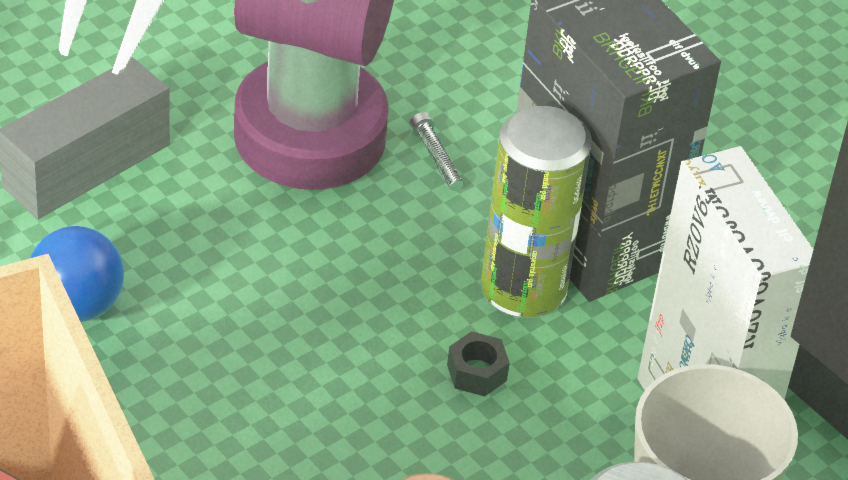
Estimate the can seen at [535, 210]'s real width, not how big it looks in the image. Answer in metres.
roughly 0.05 metres
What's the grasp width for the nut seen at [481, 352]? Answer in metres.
roughly 0.04 metres
